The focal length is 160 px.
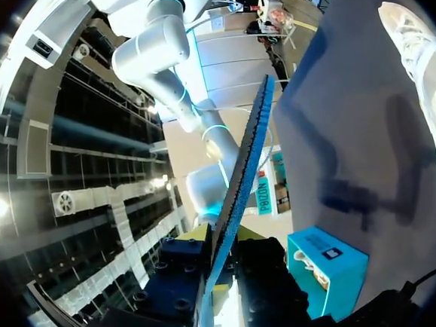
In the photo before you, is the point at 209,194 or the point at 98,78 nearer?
the point at 209,194

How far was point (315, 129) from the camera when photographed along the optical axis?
48.3 centimetres

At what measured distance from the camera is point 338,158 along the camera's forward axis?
0.378 m

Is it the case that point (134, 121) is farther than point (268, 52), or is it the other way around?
point (134, 121)

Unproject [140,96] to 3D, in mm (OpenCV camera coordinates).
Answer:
(-3306, -2878, 5830)

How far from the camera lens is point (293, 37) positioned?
4.477 feet

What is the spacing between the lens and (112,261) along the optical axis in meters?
3.296

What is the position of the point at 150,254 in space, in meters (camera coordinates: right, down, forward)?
(-2.643, 3.580, 5.105)

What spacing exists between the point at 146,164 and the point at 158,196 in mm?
1506

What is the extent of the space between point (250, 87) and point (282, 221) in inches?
84.13

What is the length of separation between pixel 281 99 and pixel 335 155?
456mm

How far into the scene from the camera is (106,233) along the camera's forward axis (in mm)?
3614

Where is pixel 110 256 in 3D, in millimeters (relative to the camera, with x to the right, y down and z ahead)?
(-3267, 2801, 3372)

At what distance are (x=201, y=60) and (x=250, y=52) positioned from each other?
0.807 metres

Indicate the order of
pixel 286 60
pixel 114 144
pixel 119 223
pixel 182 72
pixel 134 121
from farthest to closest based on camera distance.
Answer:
pixel 134 121, pixel 114 144, pixel 119 223, pixel 286 60, pixel 182 72

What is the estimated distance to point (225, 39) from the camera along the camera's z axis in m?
2.036

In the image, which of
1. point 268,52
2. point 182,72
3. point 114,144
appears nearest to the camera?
point 182,72

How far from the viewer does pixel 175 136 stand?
6.928ft

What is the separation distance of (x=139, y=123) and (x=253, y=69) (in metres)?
5.350

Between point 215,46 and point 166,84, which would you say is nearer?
point 166,84

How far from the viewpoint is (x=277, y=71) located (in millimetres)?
2083

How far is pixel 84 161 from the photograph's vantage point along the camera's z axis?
10.963 feet

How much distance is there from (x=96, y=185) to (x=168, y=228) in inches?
150.61
